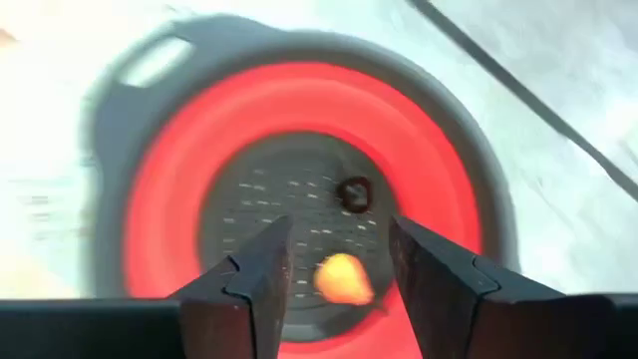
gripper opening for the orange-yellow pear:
3.7 centimeters.
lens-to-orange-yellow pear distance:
21.3 centimeters.
